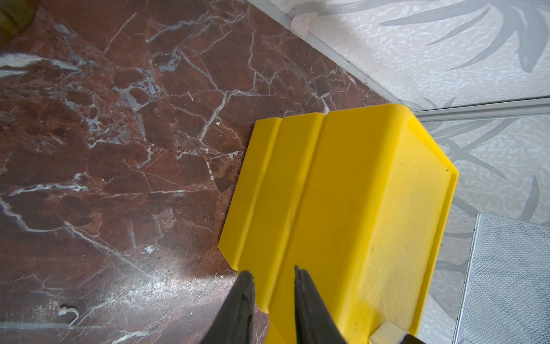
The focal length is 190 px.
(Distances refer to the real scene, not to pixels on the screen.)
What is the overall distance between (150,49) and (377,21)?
1.232ft

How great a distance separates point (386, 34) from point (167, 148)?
17.37 inches

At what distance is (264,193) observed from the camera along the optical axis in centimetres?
24.0

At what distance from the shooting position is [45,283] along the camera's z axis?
0.208 meters

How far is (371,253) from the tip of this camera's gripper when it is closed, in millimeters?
89

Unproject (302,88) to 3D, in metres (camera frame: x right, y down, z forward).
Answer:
(0.056, -0.151, 0.376)

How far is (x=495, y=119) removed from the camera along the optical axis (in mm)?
561

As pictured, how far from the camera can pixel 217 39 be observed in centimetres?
27.9

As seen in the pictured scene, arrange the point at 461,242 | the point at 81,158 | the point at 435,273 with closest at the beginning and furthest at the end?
the point at 81,158
the point at 461,242
the point at 435,273

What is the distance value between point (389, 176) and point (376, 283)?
0.087 meters

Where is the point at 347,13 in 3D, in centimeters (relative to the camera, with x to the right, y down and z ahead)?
(13.1, -26.1, 34.0)

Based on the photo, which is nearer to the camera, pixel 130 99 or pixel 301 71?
pixel 130 99

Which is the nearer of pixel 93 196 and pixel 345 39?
pixel 93 196

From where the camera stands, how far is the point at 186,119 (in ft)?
0.879

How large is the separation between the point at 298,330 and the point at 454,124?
83.4 centimetres

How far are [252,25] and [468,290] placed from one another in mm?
762

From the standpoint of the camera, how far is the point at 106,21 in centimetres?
21.2

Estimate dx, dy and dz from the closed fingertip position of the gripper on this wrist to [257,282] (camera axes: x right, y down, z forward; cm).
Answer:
(-1.7, 6.0, 11.0)

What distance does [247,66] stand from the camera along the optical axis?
0.308m

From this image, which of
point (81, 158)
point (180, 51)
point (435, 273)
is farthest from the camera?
point (435, 273)

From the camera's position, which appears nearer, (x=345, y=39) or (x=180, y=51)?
(x=180, y=51)

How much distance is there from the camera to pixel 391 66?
1.544 ft

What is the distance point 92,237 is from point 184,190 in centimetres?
10.9

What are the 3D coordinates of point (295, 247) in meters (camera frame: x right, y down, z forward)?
(0.020, 0.066, 0.179)

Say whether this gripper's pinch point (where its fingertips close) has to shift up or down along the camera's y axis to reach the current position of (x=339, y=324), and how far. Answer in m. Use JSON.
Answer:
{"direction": "down", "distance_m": 0.048}

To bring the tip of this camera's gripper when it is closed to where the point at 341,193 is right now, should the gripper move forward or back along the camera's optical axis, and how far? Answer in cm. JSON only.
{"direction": "forward", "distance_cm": 5.8}

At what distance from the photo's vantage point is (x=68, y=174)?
0.209m
